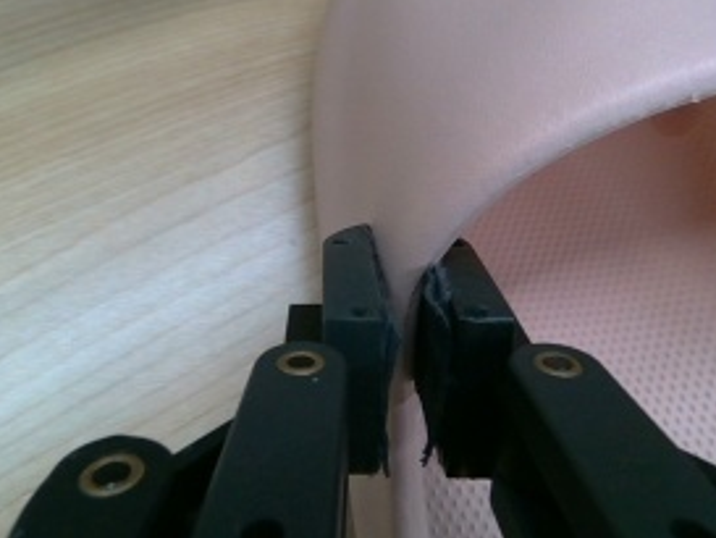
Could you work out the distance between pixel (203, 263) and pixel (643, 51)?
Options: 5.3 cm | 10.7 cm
10.7 cm

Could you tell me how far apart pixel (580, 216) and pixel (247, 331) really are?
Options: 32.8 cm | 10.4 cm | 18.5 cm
10.4 cm

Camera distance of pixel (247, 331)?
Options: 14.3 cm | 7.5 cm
14.3 cm

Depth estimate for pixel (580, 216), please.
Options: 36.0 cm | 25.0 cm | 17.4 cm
17.4 cm

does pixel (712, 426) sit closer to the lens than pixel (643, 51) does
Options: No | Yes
No

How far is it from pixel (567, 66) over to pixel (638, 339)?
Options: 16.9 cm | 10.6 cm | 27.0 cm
10.6 cm

